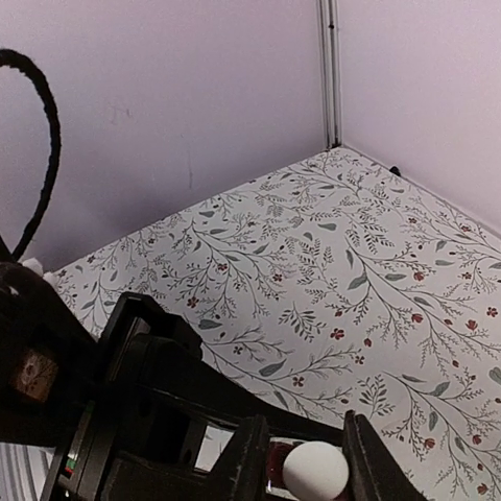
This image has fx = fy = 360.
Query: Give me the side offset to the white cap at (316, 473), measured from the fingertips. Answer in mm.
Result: right by 3 mm
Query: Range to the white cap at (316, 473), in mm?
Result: ~71 mm
